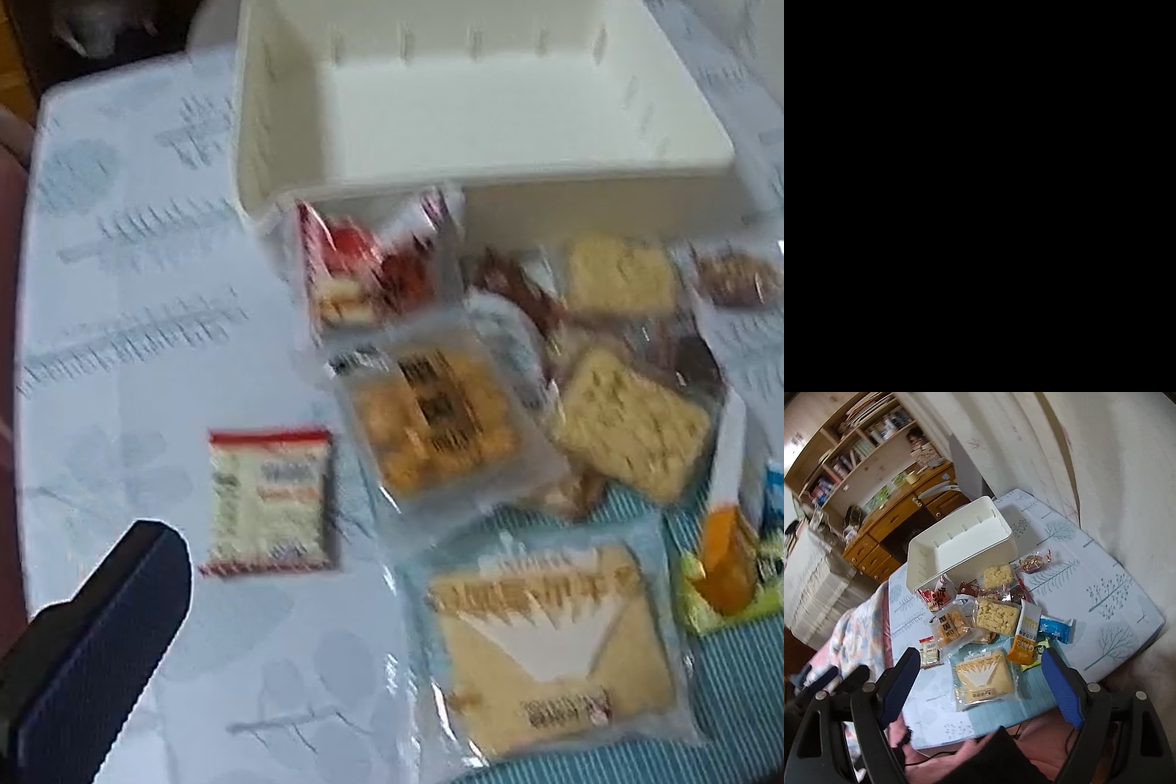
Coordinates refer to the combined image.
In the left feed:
line length the spot at [217, 301] to the empty white bin at [487, 98] ... 301 mm
straight-line distance the spot at [739, 606] to the table at [116, 353] ... 407 mm
measured depth of the table at [116, 353] ... 448 mm
depth at the empty white bin at [487, 98] ... 585 mm
depth at the spot at [360, 66] ... 563 mm
depth of the spot at [231, 318] ... 465 mm
camera-nearest of the spot at [59, 75] and the spot at [766, 50] ... the spot at [766, 50]
more distant: the spot at [335, 567] or the spot at [217, 301] ... the spot at [217, 301]
